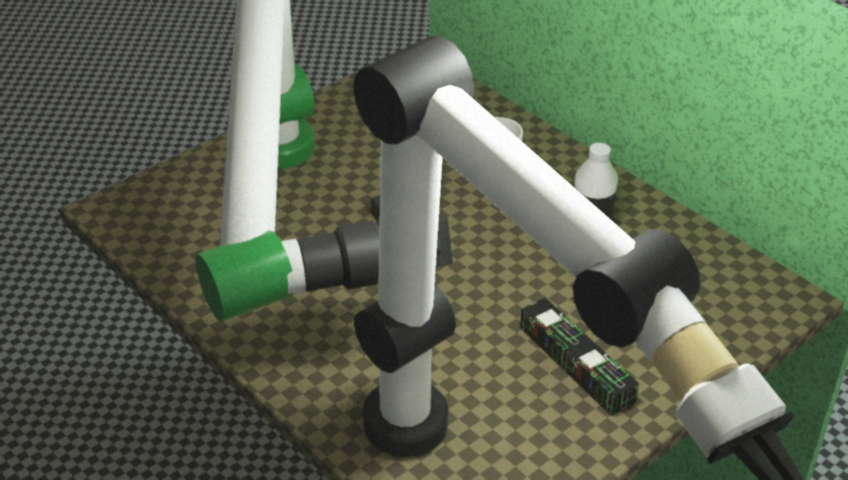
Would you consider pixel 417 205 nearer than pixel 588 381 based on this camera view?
Yes

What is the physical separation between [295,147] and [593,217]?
916 mm

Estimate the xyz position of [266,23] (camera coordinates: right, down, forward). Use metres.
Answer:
(-0.221, -0.304, 1.748)

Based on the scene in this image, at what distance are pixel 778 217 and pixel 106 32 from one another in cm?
252.0

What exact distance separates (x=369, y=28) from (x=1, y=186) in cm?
122.3

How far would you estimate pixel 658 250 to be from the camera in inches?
47.07

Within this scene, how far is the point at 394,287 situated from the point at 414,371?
0.467ft

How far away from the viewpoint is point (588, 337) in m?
1.699

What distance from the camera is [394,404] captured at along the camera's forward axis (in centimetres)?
155.7

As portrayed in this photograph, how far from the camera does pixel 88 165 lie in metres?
3.302

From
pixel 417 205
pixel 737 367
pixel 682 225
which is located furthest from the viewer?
pixel 682 225

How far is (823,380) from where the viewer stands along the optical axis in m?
1.967

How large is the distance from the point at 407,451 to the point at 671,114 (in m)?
0.736

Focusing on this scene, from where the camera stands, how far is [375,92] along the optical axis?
1.245 meters

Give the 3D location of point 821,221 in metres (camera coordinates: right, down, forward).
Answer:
(0.583, -0.027, 1.828)

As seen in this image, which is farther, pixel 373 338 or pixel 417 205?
pixel 373 338

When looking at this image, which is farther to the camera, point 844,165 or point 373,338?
point 844,165

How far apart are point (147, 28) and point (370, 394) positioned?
249.7cm

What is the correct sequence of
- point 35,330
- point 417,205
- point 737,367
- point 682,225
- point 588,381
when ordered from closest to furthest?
point 737,367 < point 417,205 < point 588,381 < point 682,225 < point 35,330

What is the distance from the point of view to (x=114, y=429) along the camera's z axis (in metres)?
2.606

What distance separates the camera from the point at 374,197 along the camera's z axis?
193.6 cm

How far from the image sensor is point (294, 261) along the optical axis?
61.03 inches

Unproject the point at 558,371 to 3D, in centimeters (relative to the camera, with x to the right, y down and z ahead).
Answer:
(18.4, 18.0, 170.3)
